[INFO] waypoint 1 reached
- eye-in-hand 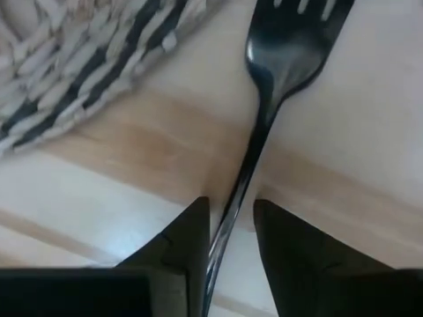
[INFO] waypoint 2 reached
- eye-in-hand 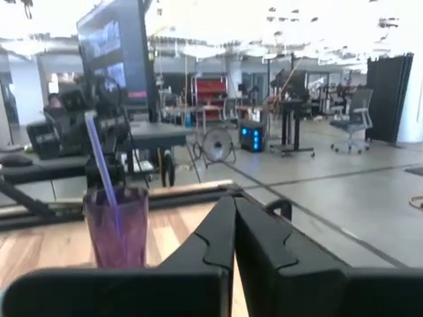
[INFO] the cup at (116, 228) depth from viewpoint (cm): 38.4
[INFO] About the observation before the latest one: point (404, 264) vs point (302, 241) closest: point (302, 241)
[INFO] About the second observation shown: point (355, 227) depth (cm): 238.1
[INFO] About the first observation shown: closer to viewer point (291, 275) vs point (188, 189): point (291, 275)
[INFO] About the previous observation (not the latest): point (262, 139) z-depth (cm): 10.1
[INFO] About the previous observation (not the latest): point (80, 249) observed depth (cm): 12.0
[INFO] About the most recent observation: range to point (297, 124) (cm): 480.2
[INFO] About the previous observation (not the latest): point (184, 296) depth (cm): 5.4
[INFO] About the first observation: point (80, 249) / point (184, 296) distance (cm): 8.3
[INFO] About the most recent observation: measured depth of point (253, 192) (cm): 323.6
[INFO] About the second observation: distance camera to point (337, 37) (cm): 573.3
